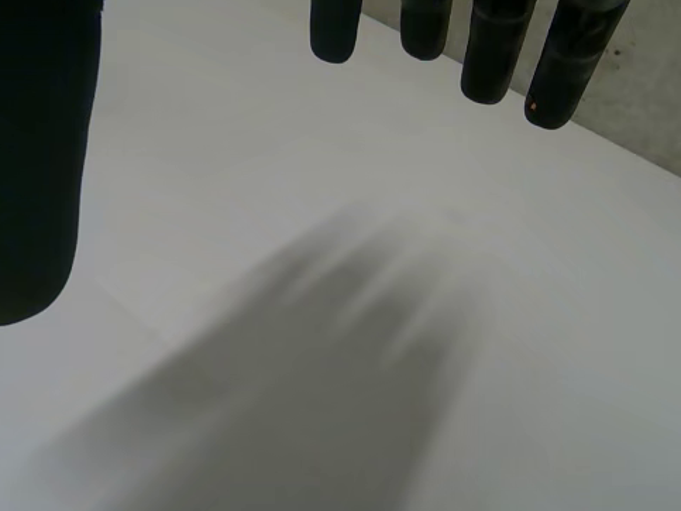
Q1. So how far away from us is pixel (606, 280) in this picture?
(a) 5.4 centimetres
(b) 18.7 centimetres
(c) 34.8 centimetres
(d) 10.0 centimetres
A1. c

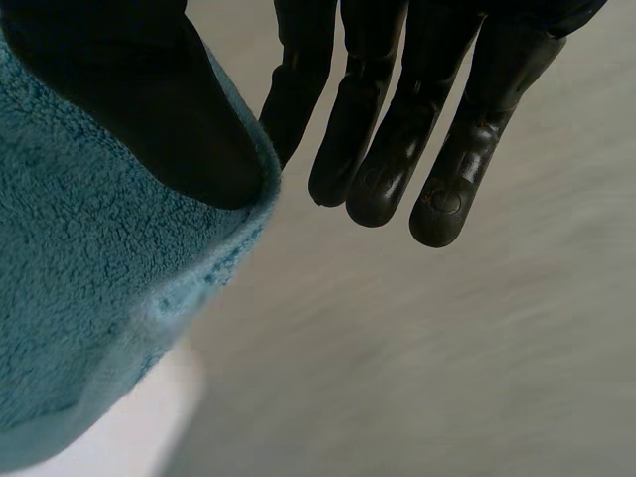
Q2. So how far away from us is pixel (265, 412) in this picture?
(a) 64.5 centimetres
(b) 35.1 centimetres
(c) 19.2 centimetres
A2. a

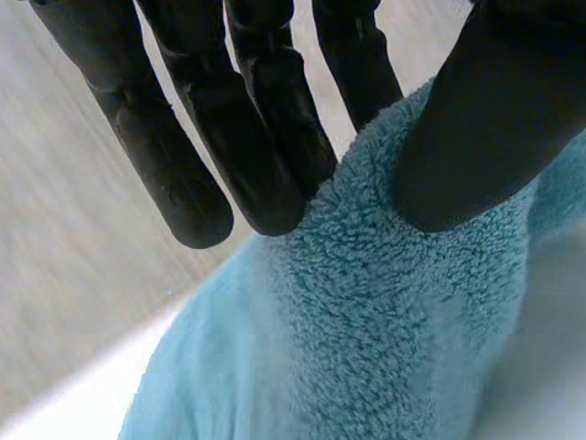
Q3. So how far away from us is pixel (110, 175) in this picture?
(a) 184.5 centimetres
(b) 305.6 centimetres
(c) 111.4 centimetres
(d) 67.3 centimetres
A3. d

